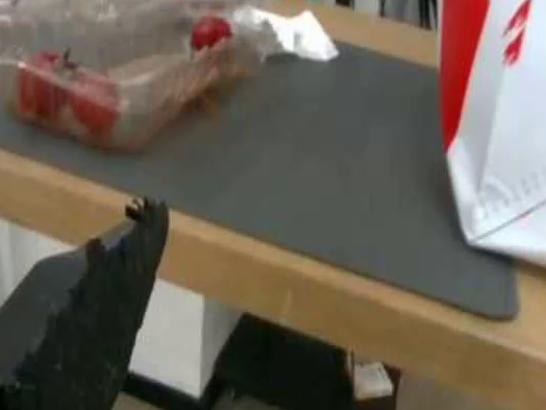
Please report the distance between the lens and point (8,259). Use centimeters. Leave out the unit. 125.4
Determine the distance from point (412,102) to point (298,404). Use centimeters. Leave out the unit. 84.7
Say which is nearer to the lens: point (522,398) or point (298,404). point (522,398)
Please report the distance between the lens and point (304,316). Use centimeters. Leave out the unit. 21.9
